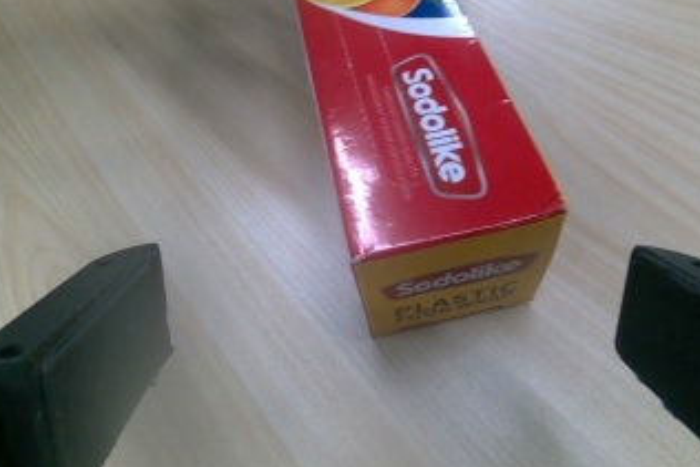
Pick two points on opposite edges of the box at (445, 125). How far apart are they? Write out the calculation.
Physical span ≈ 4.9 cm
Opposite edges: (329, 151), (515, 110)
Apparent span = √((515 - 329)² + (151 - 110)²) = 190 px
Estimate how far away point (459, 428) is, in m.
0.134
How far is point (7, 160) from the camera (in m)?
0.218
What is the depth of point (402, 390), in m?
0.142
